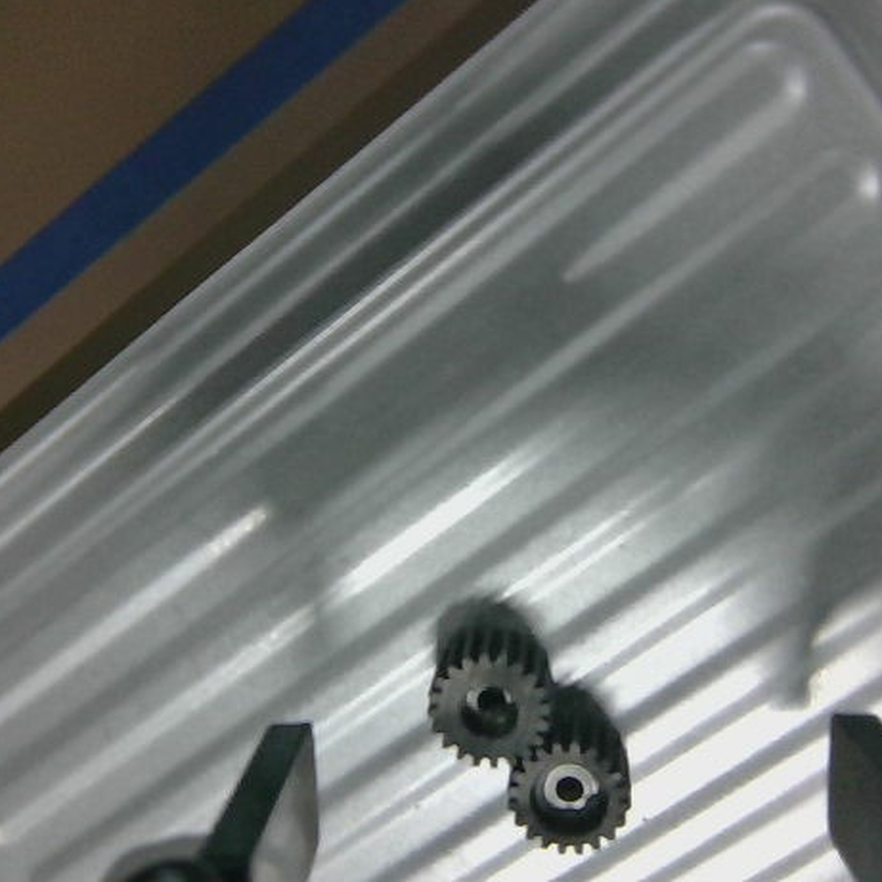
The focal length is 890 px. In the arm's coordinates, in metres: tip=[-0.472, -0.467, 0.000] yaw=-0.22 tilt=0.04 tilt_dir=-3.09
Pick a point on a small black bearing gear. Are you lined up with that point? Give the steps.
Small black bearing gear: at (571, 796)
Spot straight below the gripper: (566, 743)
Offset right in the image ≈ 0.001 m
Offset up in the image ≈ -0.008 m
Image right, in the arm's axes = (cos(yaw), sin(yaw)) = (cos(-0.22), sin(-0.22)) = (0.976, -0.218)
Image up, in the arm's axes = (-sin(yaw), cos(yaw)) = (0.218, 0.976)
Move = offset right × image right + offset up × image up = 0.001 × (0.976, -0.218) + (-0.008) × (0.218, 0.976) = (-0.001, -0.008) m
Goal = tip + move = (-0.472, -0.467) + (-0.001, -0.008) = (-0.473, -0.475) m
Distance to move = √((-0.001)² + (-0.008)²) = 0.008 m
Lined up (within 0.02 m)? 0.008 < 0.02, so yes
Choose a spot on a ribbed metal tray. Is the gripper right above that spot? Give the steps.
Ribbed metal tray: at (685, 341)
Spot straight below the gripper: (566, 743)
Offset right in the image ≈ 0.021 m
Offset up in the image ≈ 0.071 m
Image right, in the arm's axes = (cos(yaw), sin(yaw)) = (cos(-0.22), sin(-0.22)) = (0.976, -0.218)
Image up, in the arm's axes = (-sin(yaw), cos(yaw)) = (0.218, 0.976)
Move = offset right × image right + offset up × image up = 0.021 × (0.976, -0.218) + 0.071 × (0.218, 0.976) = (0.036, 0.065) m
Goal = tip + move = (-0.472, -0.467) + (0.036, 0.065) = (-0.436, -0.402) m
Distance to move = √(0.036² + 0.065²) = 0.074 m
Lined up (within 0.02 m)? 0.074 ≥ 0.02, so no
